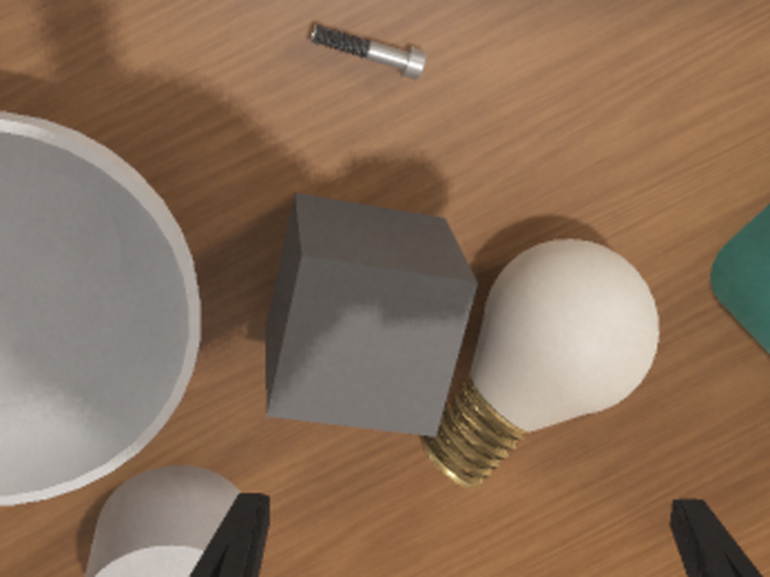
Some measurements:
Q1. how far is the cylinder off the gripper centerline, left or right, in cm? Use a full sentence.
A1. For the fingers to line up with the cylinder, the hand should shift 8.7 cm left.

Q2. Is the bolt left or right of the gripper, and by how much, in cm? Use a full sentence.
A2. Compared with the fingertips, the bolt sits off to the side by 2.2 cm left.

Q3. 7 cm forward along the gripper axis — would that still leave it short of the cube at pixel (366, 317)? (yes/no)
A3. yes

